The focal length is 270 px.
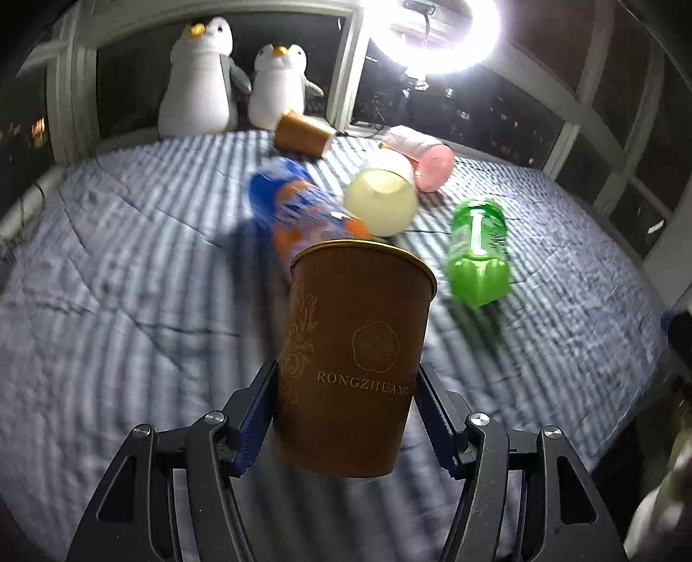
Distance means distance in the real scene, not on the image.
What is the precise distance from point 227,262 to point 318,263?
0.15 meters

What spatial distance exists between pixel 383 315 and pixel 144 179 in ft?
1.35

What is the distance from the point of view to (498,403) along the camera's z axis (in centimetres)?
16.8

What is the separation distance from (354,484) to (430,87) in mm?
834

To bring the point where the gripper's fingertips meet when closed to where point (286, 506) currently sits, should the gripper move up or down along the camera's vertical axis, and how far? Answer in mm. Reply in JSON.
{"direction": "down", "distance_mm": 78}

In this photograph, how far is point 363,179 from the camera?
234mm

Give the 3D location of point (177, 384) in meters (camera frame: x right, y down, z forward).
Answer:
(-0.106, 0.057, 0.135)

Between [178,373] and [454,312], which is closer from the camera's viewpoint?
[178,373]

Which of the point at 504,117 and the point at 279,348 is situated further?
the point at 504,117

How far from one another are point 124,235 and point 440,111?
81.0 cm

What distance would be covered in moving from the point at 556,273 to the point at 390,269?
38.8 cm

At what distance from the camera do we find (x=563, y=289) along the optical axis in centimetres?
29.4

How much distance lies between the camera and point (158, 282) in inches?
7.10

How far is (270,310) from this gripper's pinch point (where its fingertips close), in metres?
0.08

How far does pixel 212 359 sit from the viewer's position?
0.501ft

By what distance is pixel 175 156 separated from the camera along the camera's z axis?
0.34 meters

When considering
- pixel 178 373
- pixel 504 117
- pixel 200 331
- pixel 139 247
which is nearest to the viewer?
pixel 178 373

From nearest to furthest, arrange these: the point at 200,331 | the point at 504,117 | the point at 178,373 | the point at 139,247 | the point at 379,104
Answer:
the point at 178,373 < the point at 200,331 < the point at 139,247 < the point at 379,104 < the point at 504,117

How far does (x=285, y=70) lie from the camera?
1.243 feet

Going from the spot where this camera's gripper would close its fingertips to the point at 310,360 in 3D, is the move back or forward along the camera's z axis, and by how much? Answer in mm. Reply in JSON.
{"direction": "back", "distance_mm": 47}

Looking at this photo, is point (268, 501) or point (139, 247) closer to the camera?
point (268, 501)

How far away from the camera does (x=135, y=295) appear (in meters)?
0.17

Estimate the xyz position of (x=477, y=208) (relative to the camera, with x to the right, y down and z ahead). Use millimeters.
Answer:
(137, -91, 246)

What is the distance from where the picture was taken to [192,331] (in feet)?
0.53

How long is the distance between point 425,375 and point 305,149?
1.287 ft

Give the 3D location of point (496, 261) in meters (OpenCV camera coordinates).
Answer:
(0.123, -0.027, 0.195)

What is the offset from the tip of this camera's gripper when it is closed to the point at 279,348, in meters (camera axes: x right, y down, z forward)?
(-0.044, 0.001, 0.038)
